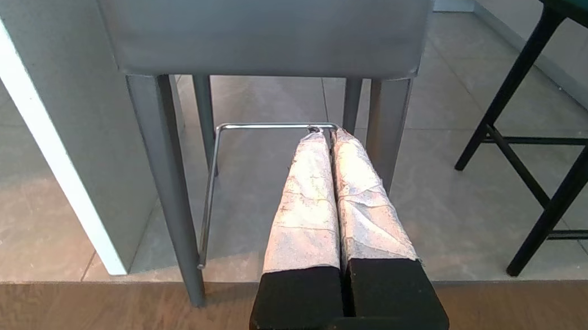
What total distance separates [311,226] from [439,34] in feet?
7.099

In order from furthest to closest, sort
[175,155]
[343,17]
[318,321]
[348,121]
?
[348,121] > [175,155] > [343,17] > [318,321]

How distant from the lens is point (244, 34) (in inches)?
16.39

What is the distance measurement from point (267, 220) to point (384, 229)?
895 mm

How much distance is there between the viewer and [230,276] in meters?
0.836

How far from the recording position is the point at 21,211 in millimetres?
971

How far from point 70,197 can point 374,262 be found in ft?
2.358

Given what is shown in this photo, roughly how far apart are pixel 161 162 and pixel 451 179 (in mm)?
884

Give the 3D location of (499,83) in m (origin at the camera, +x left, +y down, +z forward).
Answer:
(-0.891, -0.354, 1.555)

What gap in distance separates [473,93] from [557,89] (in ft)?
1.204

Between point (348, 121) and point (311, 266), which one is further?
point (348, 121)

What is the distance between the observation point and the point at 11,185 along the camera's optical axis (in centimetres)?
104.2

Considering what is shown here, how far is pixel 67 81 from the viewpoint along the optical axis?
594 mm

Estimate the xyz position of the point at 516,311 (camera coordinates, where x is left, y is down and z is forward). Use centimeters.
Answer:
(-48.5, 32.0, 78.2)

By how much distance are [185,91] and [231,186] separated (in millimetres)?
597

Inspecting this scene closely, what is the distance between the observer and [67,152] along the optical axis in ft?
1.954

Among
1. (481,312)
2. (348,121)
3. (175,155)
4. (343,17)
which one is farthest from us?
(348,121)

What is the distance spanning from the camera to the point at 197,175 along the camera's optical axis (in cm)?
109.2

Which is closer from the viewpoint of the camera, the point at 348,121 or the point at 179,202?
the point at 179,202

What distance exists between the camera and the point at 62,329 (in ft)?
2.422

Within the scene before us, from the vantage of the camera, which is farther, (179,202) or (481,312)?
(481,312)

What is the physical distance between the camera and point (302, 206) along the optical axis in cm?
9.7

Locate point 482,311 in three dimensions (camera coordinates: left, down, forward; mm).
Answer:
(-411, 320, 783)
